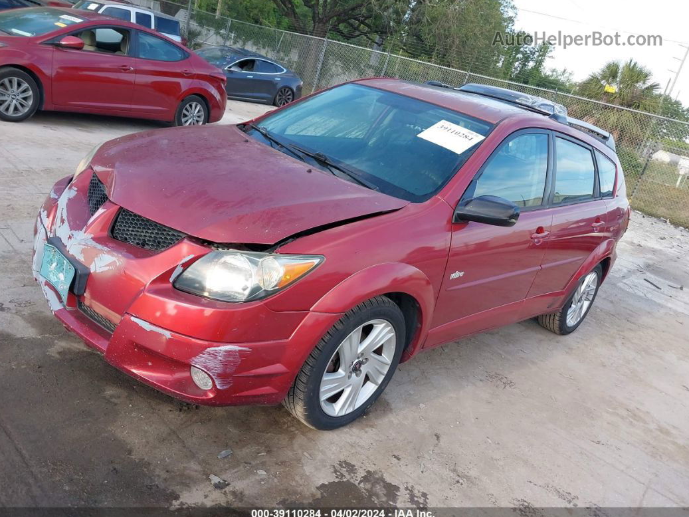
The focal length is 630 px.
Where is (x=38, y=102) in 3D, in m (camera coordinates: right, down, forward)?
(-3.77, -1.92, 7.83)

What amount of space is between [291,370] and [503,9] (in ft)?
97.8

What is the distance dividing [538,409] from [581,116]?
43.9 ft

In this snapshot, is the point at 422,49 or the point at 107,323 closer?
the point at 107,323

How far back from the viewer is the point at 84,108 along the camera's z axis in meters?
8.22

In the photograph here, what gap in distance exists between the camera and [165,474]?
2.75 metres

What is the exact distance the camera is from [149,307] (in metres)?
2.70

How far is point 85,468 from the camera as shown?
2673mm

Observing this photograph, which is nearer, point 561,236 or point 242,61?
point 561,236

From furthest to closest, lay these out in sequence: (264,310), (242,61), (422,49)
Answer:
(422,49) > (242,61) > (264,310)

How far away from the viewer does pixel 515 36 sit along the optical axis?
2822 cm

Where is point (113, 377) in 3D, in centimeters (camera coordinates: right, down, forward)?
(-121, 62, 333)

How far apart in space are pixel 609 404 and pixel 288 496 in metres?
2.73

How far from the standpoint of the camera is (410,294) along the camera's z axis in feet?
10.7

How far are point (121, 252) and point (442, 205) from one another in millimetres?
1653

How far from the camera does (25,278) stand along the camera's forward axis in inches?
160

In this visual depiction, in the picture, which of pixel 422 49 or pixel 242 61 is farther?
pixel 422 49

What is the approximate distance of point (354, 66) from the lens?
775 inches

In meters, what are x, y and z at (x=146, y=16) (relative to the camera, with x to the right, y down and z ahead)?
(-4.83, -5.91, 15.48)

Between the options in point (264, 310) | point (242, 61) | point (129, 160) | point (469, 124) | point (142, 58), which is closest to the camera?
point (264, 310)

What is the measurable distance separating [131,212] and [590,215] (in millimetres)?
3381

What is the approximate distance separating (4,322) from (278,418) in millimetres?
1630

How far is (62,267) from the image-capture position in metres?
3.03
